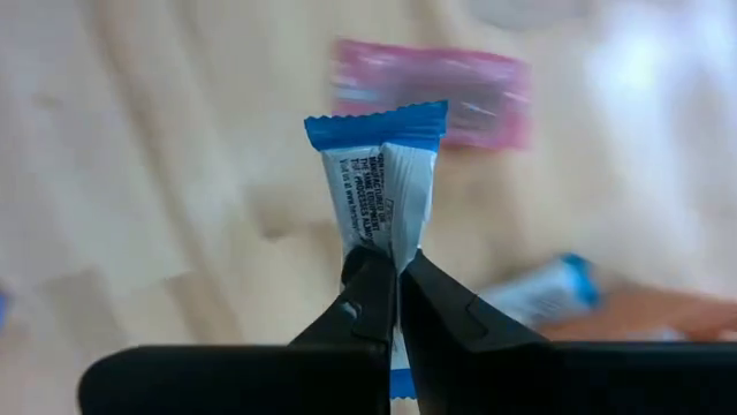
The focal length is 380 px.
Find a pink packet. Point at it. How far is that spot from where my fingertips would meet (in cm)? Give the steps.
Where the fingertips would meet: at (403, 269), depth ≈ 10.9 cm
Pink packet: at (389, 76), depth ≈ 21.1 cm
Ahead = object depth - fingertip depth = 21.1 - 10.9 = 10.2 cm
Right of the fingertips ≈ 0.2 cm
Down from the fingertips ≈ -9.1 cm
Distance = sqrt(ahead^2 + right^2 + down^2) = sqrt(10.2^2 + 0.2^2 + (-9.1)^2) = 13.7 cm
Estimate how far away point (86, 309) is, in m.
0.198
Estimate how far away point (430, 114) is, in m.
0.091
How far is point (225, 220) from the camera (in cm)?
20.5
